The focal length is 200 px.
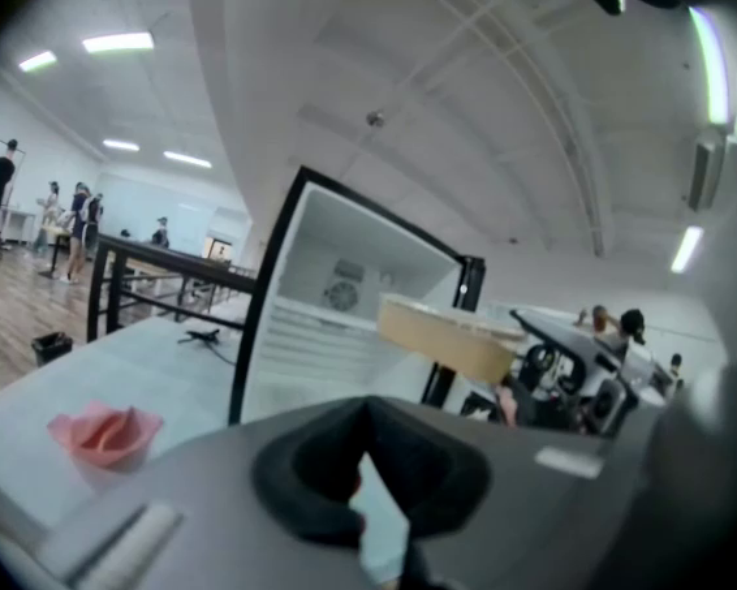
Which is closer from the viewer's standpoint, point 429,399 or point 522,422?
point 522,422

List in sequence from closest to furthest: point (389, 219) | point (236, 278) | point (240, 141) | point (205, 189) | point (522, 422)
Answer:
point (522, 422) < point (389, 219) < point (236, 278) < point (240, 141) < point (205, 189)

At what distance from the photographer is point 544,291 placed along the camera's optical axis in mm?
3657

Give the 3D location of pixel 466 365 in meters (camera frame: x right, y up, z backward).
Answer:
(0.079, -0.056, -0.143)

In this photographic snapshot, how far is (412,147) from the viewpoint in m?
2.408

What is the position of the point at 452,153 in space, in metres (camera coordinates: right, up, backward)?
(1.188, 2.001, -2.315)

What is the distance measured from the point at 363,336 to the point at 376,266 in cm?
20.5

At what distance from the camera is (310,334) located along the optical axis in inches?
19.16

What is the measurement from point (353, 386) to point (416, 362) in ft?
0.681

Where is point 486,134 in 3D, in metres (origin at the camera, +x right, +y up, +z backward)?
(1.476, 2.001, -1.852)

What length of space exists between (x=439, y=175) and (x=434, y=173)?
0.292 feet

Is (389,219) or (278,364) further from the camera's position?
(278,364)

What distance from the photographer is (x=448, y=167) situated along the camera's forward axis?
101.92 inches

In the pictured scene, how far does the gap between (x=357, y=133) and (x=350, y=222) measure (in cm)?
291.8

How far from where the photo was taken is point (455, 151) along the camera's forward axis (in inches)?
89.57

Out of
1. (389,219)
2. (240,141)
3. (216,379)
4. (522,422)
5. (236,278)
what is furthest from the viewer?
(240,141)

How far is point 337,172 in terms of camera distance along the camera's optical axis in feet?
10.464

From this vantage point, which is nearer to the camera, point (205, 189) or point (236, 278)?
point (236, 278)

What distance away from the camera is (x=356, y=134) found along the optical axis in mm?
2342

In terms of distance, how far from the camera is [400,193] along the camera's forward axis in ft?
11.352

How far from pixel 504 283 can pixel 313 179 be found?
533.4 centimetres

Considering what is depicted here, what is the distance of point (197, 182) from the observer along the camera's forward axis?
2.979 meters

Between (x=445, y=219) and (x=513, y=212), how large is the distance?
4.421 feet
